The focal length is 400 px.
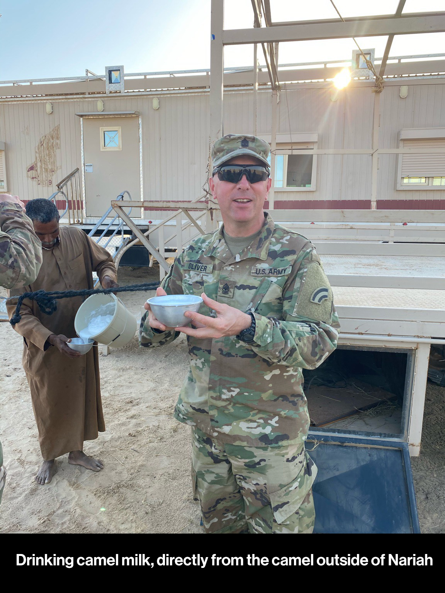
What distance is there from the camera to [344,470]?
2.17 metres

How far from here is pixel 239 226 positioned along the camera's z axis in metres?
1.60

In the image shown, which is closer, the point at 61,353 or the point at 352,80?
the point at 61,353

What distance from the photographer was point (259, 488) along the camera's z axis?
1541mm

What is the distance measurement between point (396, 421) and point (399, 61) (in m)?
7.86

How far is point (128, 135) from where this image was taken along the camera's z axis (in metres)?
9.23

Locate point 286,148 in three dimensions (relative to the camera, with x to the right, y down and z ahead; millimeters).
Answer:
(1406, -3287, 8742)

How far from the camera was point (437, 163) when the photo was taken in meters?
8.07

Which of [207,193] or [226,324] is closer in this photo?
[226,324]

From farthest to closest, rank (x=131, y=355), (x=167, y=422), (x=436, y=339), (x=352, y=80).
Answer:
(x=352, y=80) > (x=131, y=355) > (x=167, y=422) > (x=436, y=339)

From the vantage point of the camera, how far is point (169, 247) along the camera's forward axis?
28.0 feet

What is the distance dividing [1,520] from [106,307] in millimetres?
1417

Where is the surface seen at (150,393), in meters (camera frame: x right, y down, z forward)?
(-0.75, 1.02, 4.15)

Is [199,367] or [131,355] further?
[131,355]

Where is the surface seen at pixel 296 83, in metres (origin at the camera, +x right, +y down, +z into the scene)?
(1.55, -4.47, 8.28)

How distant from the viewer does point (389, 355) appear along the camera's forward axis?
3486 millimetres

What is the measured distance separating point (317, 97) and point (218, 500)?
28.1 ft

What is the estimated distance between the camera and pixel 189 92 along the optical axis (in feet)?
28.5

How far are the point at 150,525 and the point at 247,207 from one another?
194 centimetres

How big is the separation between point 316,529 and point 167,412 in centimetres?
199

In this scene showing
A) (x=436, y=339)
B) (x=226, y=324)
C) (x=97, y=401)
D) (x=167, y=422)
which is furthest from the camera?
(x=167, y=422)

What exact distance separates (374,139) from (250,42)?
12.1ft

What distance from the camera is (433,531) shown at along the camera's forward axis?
2230mm
